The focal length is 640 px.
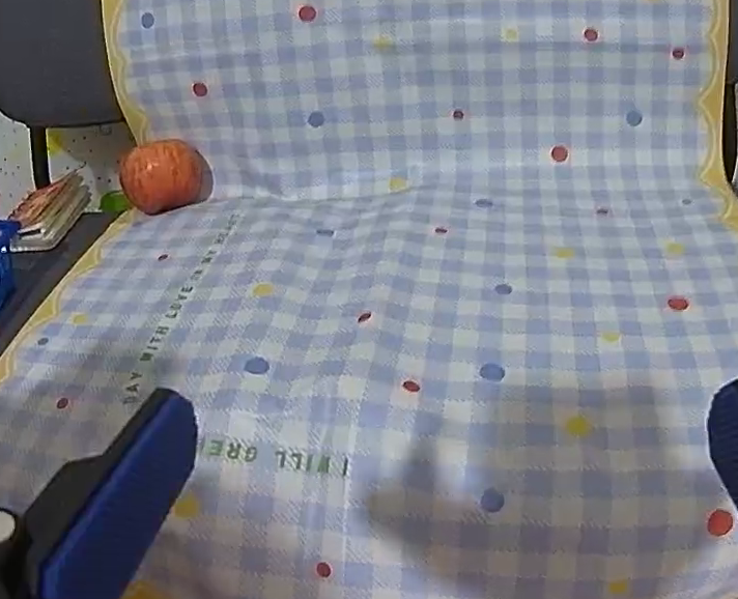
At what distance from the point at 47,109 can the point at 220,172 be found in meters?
0.21

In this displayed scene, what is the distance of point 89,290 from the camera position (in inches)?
19.51

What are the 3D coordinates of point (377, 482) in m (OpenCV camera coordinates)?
(0.003, 0.098, 0.332)

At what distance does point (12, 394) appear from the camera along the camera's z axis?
0.40 meters

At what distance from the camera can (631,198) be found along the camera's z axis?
51.7 centimetres

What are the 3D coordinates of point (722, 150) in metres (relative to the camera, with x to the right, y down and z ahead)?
(0.333, -0.135, 0.526)

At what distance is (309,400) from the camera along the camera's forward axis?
35.8 centimetres

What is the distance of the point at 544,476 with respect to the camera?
31.4 centimetres

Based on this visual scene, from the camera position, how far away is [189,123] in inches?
23.16

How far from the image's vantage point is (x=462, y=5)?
0.50 meters

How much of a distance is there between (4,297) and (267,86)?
30.3 cm

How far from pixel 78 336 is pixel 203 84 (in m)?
0.26

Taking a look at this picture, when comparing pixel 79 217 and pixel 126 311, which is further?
pixel 79 217

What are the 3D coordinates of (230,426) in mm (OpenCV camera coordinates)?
(-79, 72, 353)

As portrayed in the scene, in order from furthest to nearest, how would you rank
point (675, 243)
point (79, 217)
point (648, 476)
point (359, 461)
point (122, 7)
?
point (79, 217) → point (122, 7) → point (675, 243) → point (359, 461) → point (648, 476)

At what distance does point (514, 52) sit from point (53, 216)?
1.506 ft

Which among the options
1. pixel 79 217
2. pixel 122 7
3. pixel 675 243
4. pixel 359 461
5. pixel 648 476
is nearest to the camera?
pixel 648 476

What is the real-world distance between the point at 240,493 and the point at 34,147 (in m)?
0.49

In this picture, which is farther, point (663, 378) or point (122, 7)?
point (122, 7)

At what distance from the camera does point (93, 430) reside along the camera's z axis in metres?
0.37

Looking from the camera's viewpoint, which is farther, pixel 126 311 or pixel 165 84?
pixel 165 84

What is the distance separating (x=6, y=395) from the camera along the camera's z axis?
0.40 meters

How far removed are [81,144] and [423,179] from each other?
1.518ft
